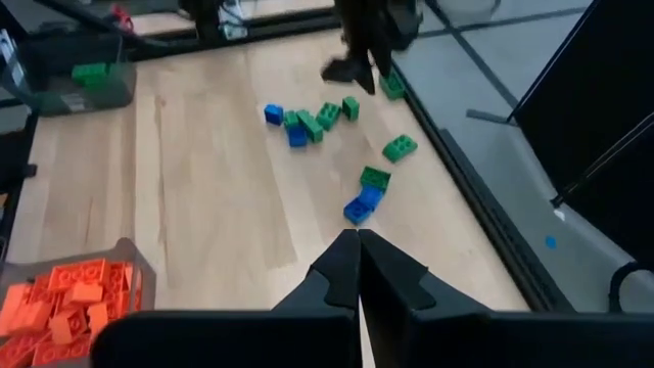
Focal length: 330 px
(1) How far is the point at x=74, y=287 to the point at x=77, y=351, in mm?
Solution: ~75 mm
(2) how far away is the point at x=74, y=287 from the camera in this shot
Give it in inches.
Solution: ~16.2 in
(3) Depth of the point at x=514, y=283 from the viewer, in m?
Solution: ~0.491 m
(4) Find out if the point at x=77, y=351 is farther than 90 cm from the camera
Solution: no
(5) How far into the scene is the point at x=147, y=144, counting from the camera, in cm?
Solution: ~61.7 cm
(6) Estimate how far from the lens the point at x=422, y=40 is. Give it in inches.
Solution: ~89.5 in
